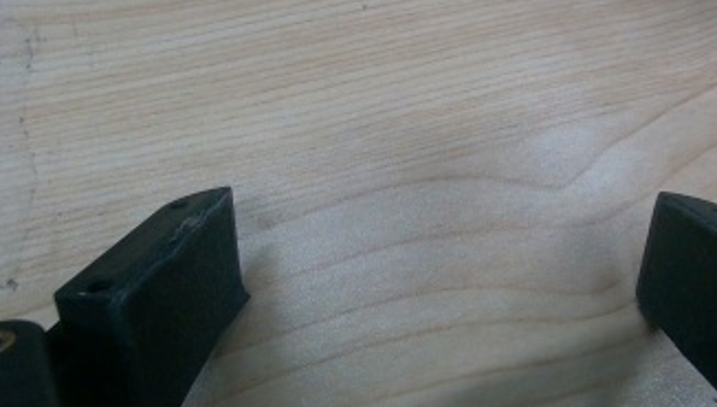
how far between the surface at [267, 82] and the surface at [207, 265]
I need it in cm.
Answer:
6.2 cm
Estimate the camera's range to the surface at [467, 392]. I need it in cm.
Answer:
9.0 cm
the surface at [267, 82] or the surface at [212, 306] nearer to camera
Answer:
the surface at [212, 306]
